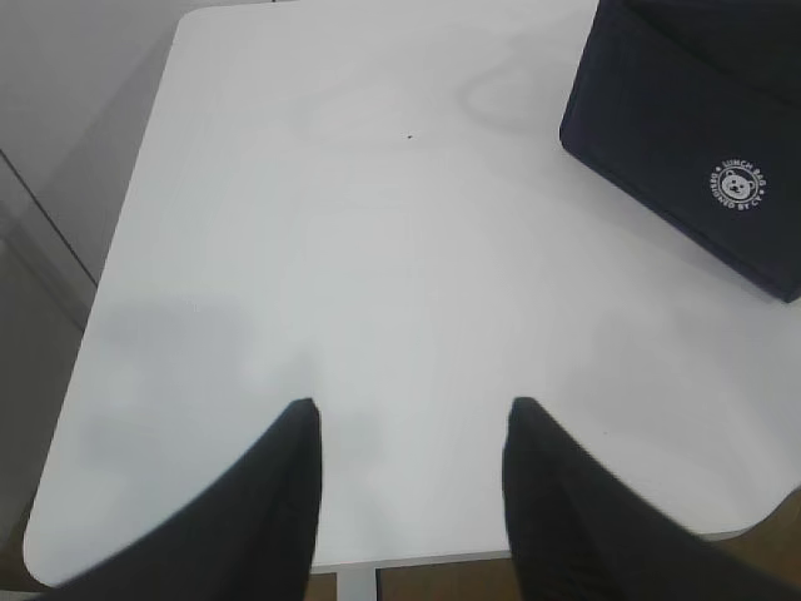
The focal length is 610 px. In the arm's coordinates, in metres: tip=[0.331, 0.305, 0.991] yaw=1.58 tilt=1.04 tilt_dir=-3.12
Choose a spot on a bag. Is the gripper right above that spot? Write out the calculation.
Bag: pixel (701, 137)
Spot straight below the gripper: below the picture
Offset right in the picture ≈ 0.167 m
Offset up in the picture ≈ 0.239 m
Picture right, in the arm's axes = (cos(yaw), sin(yaw)) = (cos(1.58), sin(1.58)) = (-0.009, 1.000)
Picture up, in the arm's axes = (-sin(yaw), cos(yaw)) = (-1.000, -0.009)
Move = offset right × picture right + offset up × picture up = 0.167 × (-0.009, 1.000) + 0.239 × (-1.000, -0.009) = (-0.241, 0.165) m
Target = tip + move = (0.331, 0.305) + (-0.241, 0.165) = (0.090, 0.470) m
Length of the move = √((-0.241)² + 0.165²) = 0.292 m
Lined up (within 0.02 m)? 0.292 ≥ 0.02, so no
